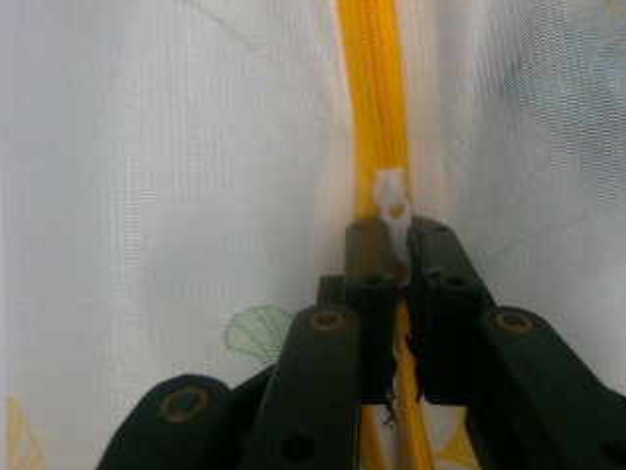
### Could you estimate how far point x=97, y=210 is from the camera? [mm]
119 mm

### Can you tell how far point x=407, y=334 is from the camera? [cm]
9.3 cm

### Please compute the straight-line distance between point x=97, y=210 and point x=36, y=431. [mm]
64 mm

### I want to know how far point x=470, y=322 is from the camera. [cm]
7.2 cm

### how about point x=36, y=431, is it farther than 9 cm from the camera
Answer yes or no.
Yes

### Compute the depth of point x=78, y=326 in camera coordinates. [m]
0.123 m

